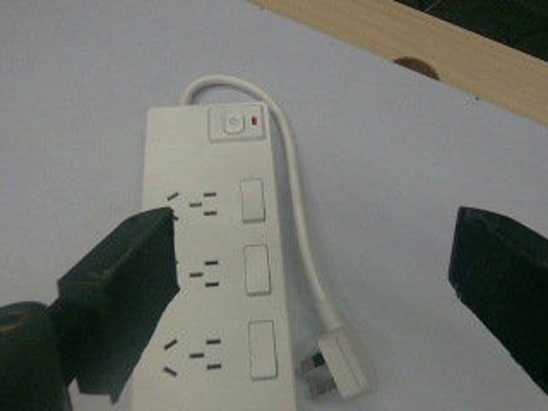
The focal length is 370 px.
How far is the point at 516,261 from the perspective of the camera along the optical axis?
7.6 centimetres

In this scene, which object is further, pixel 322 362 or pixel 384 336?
pixel 384 336

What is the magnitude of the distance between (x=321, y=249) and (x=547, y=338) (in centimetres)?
17.9

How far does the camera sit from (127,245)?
0.07m

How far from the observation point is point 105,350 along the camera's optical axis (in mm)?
65

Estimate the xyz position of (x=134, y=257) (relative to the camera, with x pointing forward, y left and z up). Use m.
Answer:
(0.074, 0.028, -0.010)

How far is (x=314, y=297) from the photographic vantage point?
218 mm

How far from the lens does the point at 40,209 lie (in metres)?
0.26

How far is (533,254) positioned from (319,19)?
0.33 metres

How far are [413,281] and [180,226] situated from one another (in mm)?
151

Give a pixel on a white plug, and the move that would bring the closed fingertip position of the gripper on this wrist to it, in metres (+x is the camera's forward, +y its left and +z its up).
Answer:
(339,370), offset (0.077, -0.023, -0.078)

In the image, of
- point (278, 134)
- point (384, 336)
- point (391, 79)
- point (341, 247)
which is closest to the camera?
point (384, 336)

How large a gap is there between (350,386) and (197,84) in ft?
0.76

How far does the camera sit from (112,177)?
265 millimetres

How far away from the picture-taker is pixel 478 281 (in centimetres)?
8.8

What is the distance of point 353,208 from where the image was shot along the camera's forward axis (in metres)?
0.26

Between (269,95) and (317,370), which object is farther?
(269,95)

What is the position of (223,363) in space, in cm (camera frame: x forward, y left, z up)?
(19.7, 2.7, -8.4)
